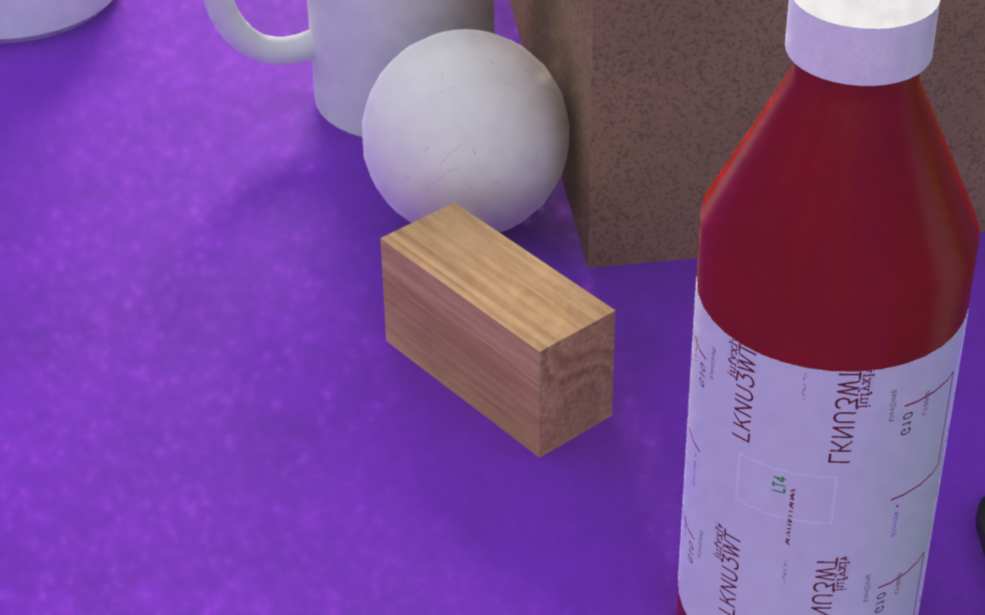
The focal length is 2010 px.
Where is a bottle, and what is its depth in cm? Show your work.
Location: (827, 330)
Edges: (695, 300), (966, 317)
Size in the image = sqrt((966 - 695)^2 + (317 - 300)^2) = 272 px
True size ≈ 5.9 cm
Distance = focal length * true size / size in the image = 2010 * 5.9 / 272 = 43.6 cm
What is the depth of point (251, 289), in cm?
63.7
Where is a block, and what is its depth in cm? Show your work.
Location: (499, 327)
Edges: (383, 236), (612, 410)
Size in the image = sqrt((612 - 383)^2 + (410 - 236)^2) = 288 px
True size ≈ 8.4 cm
Distance = focal length * true size / size in the image = 2010 * 8.4 / 288 = 58.6 cm
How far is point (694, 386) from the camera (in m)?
0.463
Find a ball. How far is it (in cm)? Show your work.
Location: (465, 129)
Edges: (363, 117), (569, 139)
Size in the image = sqrt((569 - 363)^2 + (139 - 117)^2) = 207 px
True size ≈ 6.5 cm
Distance = focal length * true size / size in the image = 2010 * 6.5 / 207 = 63.1 cm
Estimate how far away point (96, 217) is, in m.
0.670
